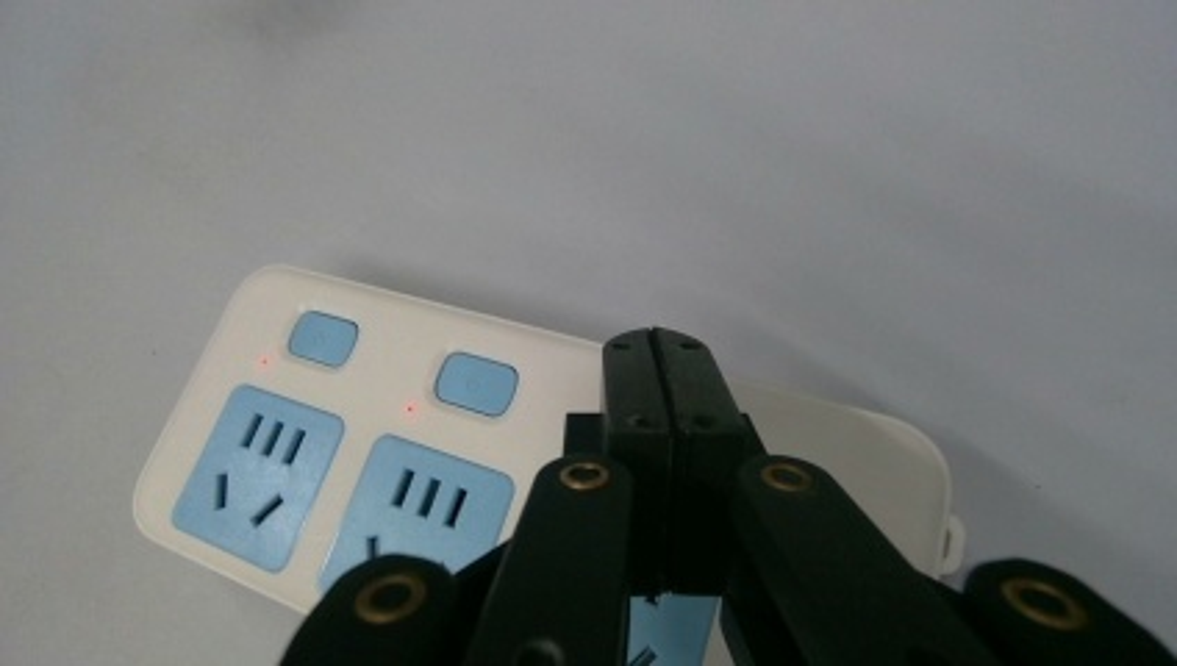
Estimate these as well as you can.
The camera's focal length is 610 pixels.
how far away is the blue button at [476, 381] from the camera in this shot 127 millimetres.
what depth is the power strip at 128 millimetres.
